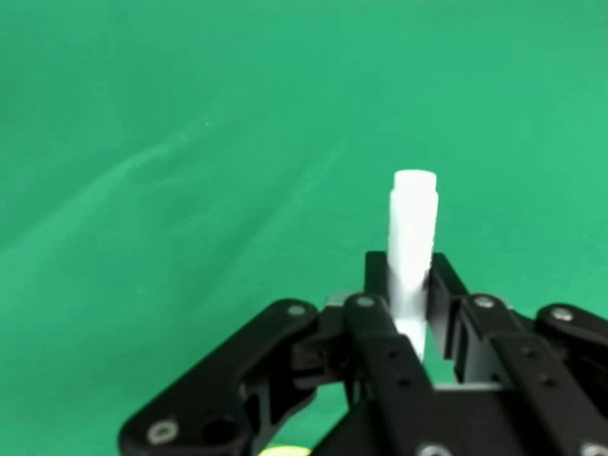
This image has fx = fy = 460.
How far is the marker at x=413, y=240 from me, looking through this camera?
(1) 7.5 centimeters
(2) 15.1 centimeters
(2)
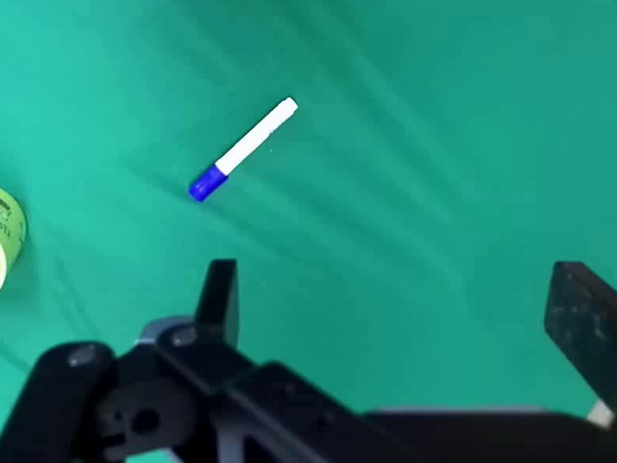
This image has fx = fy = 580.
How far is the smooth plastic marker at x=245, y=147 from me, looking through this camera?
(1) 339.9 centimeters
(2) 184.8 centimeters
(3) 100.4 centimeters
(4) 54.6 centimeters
(4)
